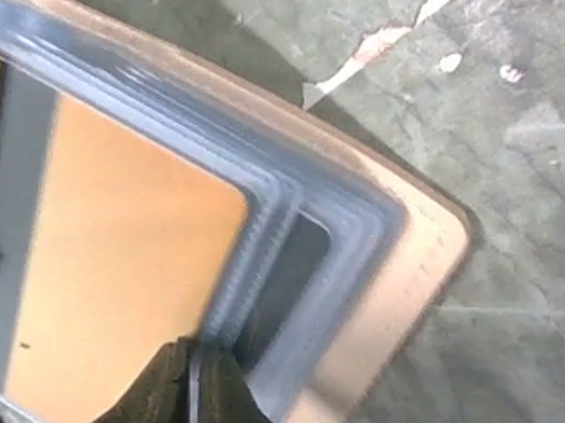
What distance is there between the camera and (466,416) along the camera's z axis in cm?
13.9

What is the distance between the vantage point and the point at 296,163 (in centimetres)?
13.4

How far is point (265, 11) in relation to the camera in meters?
0.135

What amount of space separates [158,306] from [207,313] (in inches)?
0.40

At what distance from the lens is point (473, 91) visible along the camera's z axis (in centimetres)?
11.9

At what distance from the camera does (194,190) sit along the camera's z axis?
0.136 meters

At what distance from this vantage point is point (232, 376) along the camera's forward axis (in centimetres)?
12.0

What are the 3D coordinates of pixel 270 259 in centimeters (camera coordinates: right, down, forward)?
(-0.2, 0.9, 13.9)

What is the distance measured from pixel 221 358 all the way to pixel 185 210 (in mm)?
27

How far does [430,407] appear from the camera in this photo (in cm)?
14.3

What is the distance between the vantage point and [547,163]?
116 mm

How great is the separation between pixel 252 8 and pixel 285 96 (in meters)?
0.016

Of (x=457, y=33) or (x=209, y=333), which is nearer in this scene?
(x=457, y=33)

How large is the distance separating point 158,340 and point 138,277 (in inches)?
0.58

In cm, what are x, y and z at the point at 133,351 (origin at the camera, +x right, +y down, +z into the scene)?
(-3.0, 2.8, 15.6)

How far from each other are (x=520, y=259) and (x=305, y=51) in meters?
0.048

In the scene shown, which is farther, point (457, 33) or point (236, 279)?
point (236, 279)

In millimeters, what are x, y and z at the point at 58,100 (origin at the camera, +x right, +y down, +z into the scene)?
(-38, -19, 133)

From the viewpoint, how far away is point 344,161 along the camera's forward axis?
0.135 m
